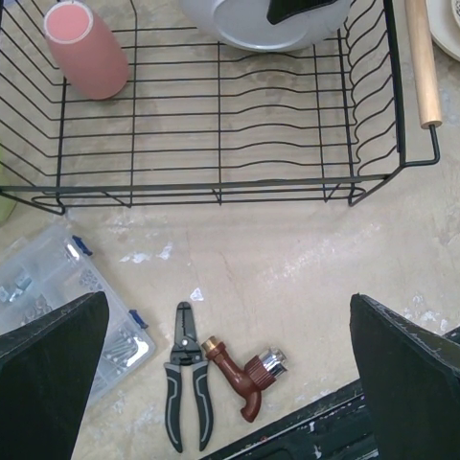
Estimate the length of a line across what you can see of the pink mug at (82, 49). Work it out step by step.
Physical size ~ 7.5 cm
Edges: (58, 65), (111, 32)
Size in the image = sqrt((111 - 58)**2 + (65 - 32)**2) = 62 px
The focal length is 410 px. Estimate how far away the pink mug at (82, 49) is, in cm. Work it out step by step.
Depth = focal length * physical size / size in the image = 410 * 7.5 / 62 = 49.6 cm
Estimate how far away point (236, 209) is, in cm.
55.2
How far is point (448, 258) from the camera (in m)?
0.532
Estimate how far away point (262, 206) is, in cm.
55.2
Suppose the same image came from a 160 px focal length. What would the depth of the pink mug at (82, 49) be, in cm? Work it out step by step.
Depth = focal length * physical size / size in the image = 160 * 7.5 / 62 = 19.4 cm
